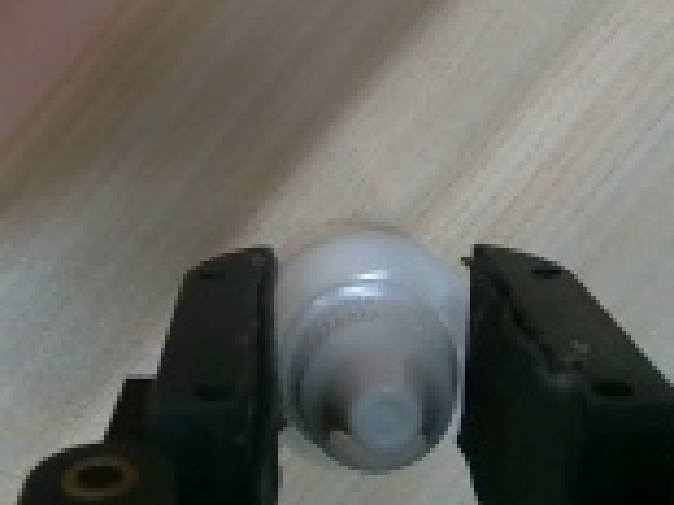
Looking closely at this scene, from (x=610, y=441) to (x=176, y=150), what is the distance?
4.46 inches

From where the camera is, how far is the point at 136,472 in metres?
0.065

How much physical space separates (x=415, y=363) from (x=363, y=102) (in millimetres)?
85

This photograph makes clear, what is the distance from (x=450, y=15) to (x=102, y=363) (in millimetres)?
87

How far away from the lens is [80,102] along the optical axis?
0.540 ft

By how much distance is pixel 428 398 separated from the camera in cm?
8.9

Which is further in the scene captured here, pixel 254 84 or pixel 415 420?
pixel 254 84

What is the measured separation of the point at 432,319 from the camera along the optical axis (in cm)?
9.7

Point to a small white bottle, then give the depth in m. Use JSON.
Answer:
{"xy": [376, 306], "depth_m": 0.096}

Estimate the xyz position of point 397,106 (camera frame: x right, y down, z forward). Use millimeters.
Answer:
(11, -26, 167)

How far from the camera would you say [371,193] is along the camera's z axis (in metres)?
0.168

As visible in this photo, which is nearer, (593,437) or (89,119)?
(593,437)

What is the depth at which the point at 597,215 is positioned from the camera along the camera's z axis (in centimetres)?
16.9

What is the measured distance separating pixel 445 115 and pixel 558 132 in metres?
0.020

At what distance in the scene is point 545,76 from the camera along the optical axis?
0.167 meters

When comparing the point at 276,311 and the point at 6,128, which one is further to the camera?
the point at 6,128

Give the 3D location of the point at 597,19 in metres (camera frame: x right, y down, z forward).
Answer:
(0.045, -0.041, 0.167)

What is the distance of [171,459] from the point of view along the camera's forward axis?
0.219 feet
